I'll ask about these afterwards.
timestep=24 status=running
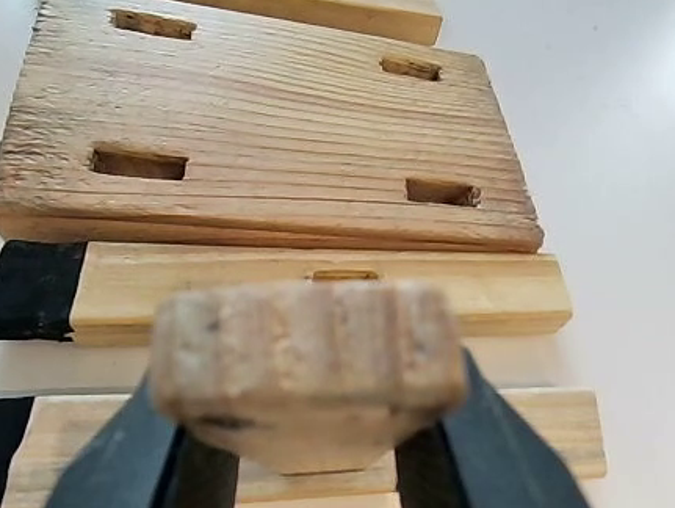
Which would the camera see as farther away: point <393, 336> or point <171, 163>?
Point <171, 163>
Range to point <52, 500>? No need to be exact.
57 millimetres
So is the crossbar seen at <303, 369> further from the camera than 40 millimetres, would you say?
Yes
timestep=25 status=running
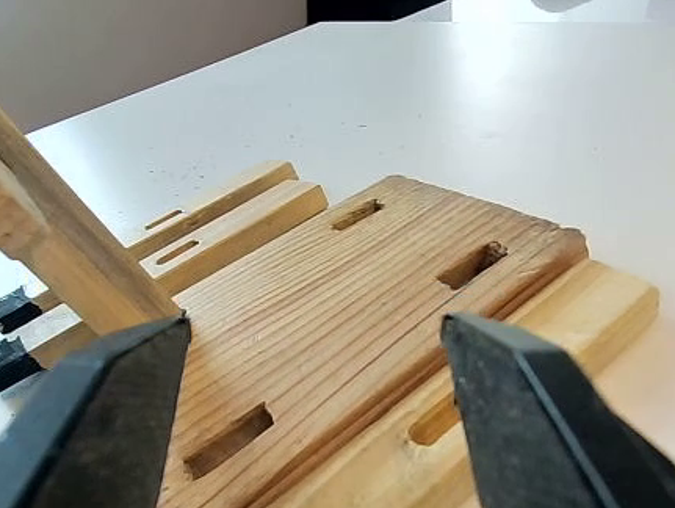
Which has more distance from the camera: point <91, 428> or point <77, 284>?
Point <77, 284>
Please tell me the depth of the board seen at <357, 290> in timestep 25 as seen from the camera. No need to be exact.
207 millimetres
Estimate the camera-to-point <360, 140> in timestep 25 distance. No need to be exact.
434 millimetres
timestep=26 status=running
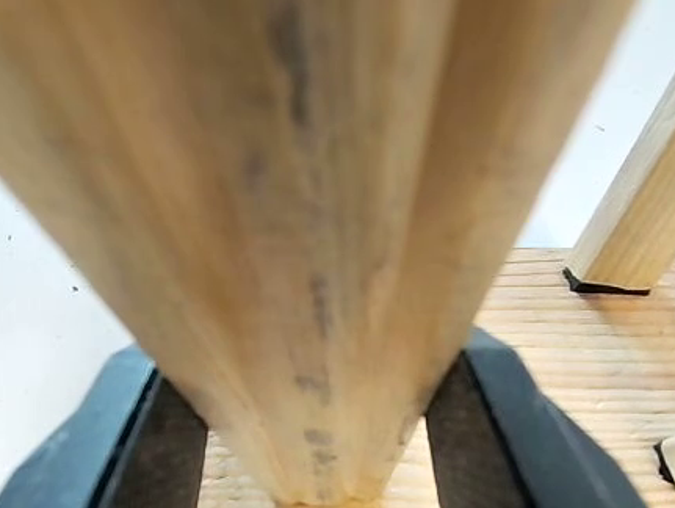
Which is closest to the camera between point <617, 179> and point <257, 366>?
Point <257, 366>
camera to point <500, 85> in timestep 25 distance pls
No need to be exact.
463 millimetres
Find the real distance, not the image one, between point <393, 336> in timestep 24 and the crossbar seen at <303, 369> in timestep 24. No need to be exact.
12 millimetres
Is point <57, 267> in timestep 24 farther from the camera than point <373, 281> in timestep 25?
No
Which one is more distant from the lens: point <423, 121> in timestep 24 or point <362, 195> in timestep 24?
Point <423, 121> in timestep 24
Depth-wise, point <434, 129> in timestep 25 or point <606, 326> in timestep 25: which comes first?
Point <606, 326> in timestep 25
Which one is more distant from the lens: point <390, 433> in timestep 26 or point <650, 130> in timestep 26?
Point <650, 130> in timestep 26
